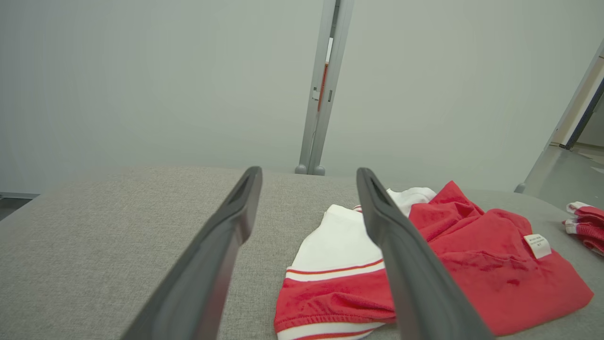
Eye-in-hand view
Input: Tell me how far into the scene point (189, 91) sits, measured from the camera. I need it in mm. Just the number.
Output: 647
Input: For this image, determine the depth of point (501, 29). I need it in mm. Just the number.
Output: 677
Input: How far away does point (544, 208) sit from the point where this was shot in mm? Just the number.
Output: 499
Input: Okay, point (133, 108) versus point (226, 181): which one's closer to the camera?
Output: point (226, 181)
Input: Depth of point (142, 284) from the viewer in mm? Just the number.
Output: 213
Input: How long would a straight line from point (501, 29) to point (406, 203) be in mm? Just the number.
Output: 722
Input: How far back from the lens is point (406, 203) in mm? Just the number.
Output: 370
